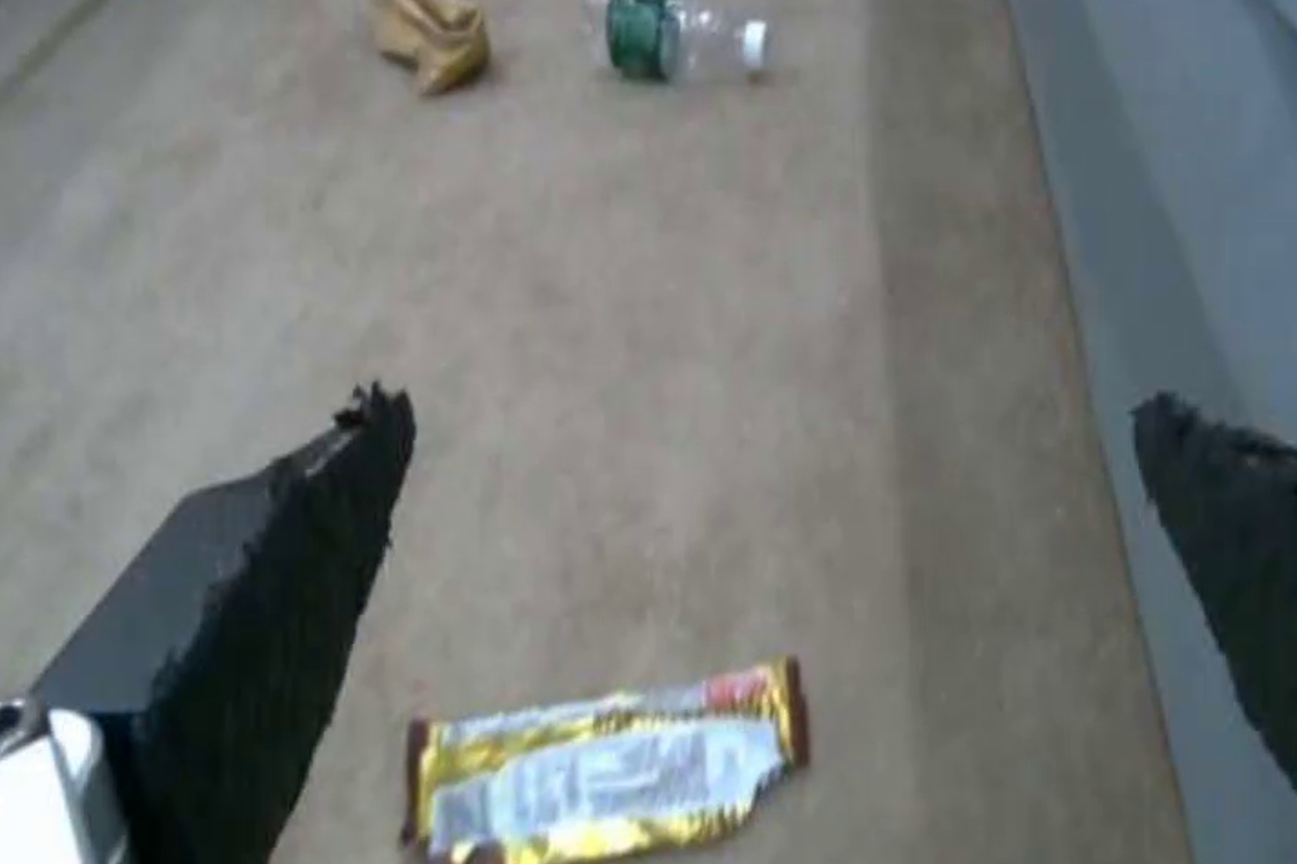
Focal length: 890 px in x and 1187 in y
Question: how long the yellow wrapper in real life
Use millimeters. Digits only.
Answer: 204

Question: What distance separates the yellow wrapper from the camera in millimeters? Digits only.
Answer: 439

